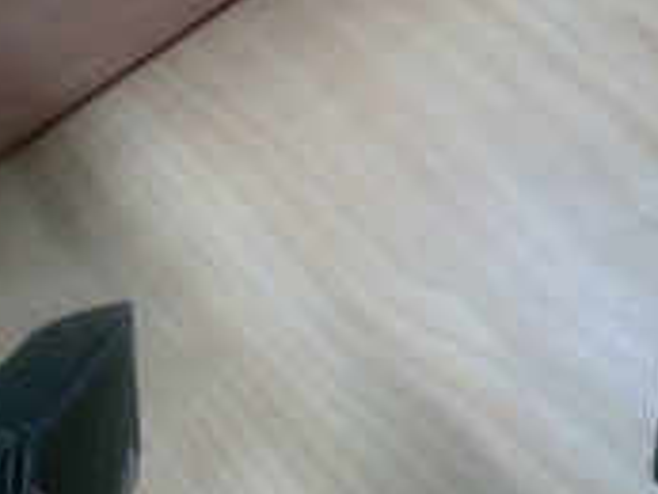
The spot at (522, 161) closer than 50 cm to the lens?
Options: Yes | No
Yes
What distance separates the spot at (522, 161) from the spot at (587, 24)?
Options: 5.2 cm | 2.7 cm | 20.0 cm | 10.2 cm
5.2 cm
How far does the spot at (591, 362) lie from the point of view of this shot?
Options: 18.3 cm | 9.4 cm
18.3 cm
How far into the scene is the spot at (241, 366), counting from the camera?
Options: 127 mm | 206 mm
206 mm
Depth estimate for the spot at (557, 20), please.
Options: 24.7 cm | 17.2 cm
24.7 cm
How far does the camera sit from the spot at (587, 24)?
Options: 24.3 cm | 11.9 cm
24.3 cm
